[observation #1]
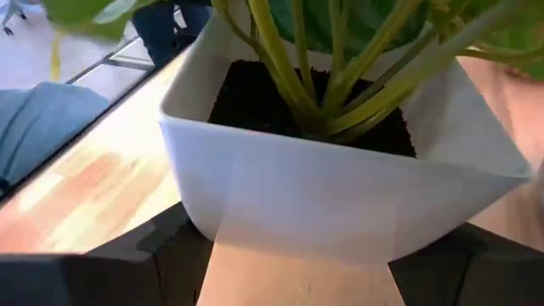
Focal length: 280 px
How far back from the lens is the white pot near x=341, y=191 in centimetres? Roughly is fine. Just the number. 6
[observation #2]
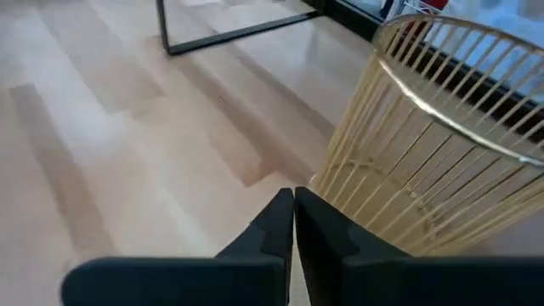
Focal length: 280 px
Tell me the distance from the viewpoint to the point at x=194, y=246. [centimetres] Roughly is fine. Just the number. 14
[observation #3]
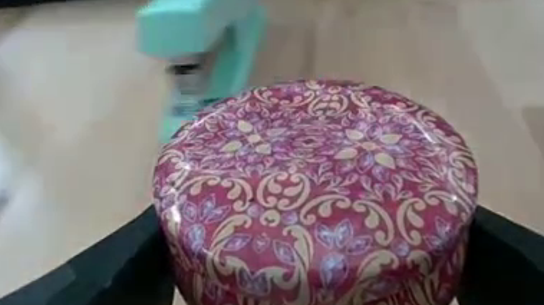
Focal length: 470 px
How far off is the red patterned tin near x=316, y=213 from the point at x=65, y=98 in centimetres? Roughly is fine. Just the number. 21
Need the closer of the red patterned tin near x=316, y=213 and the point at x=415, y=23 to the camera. red patterned tin near x=316, y=213
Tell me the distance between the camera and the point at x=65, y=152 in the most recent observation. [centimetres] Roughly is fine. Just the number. 21
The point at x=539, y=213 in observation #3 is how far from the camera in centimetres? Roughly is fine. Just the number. 15
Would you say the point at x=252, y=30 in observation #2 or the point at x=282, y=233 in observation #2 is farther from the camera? point at x=252, y=30 in observation #2
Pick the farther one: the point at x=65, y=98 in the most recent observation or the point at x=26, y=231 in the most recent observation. point at x=65, y=98 in the most recent observation
